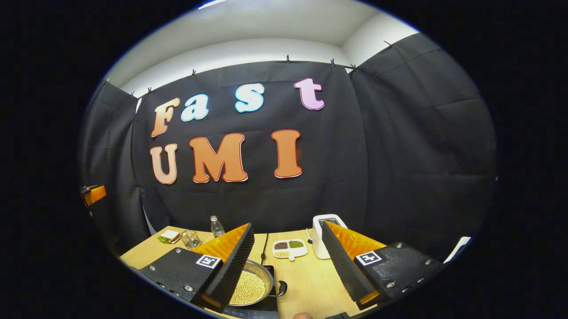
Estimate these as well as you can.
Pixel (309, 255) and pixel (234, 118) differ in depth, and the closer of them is pixel (309, 255).
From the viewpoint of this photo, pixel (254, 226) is 31 inches away.
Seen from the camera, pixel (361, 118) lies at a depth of 29 inches.
